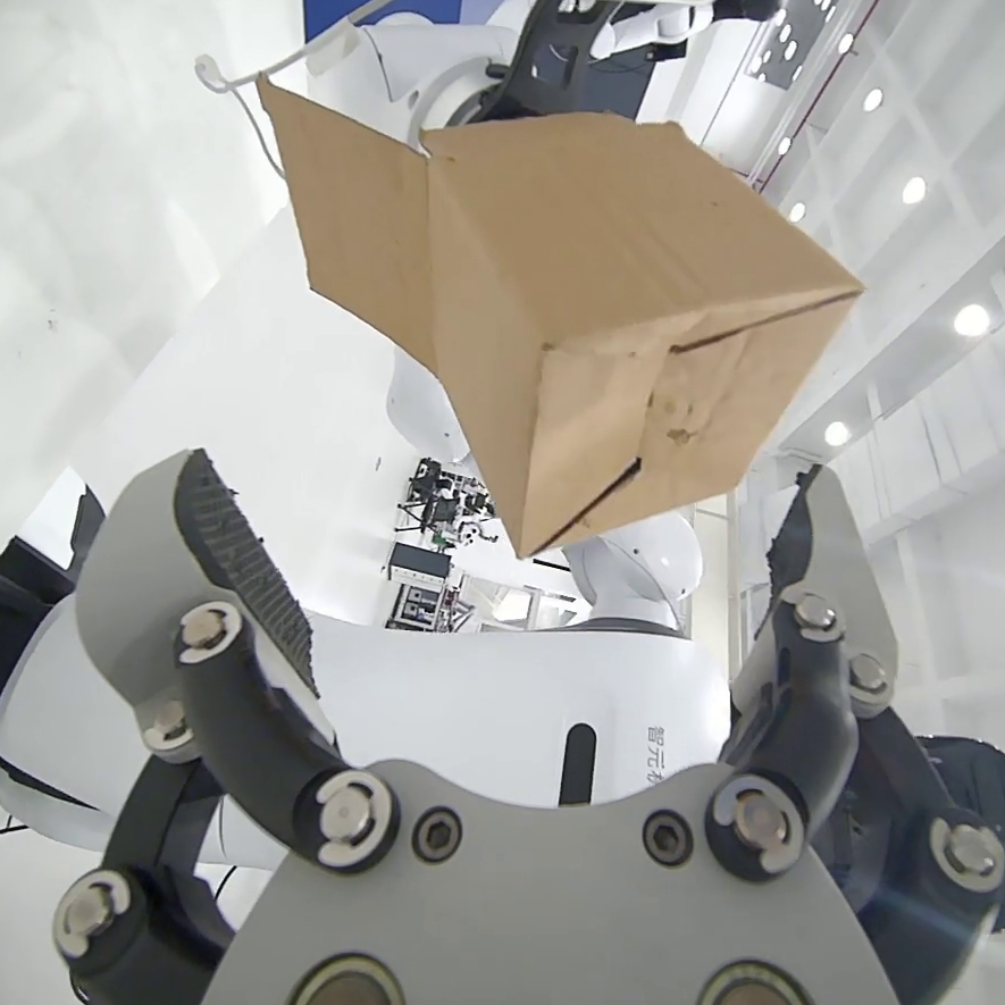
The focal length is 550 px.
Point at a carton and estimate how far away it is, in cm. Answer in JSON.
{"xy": [592, 323], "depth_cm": 10.9}
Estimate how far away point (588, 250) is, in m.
0.126
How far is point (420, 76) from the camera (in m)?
0.263
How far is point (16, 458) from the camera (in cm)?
31.8
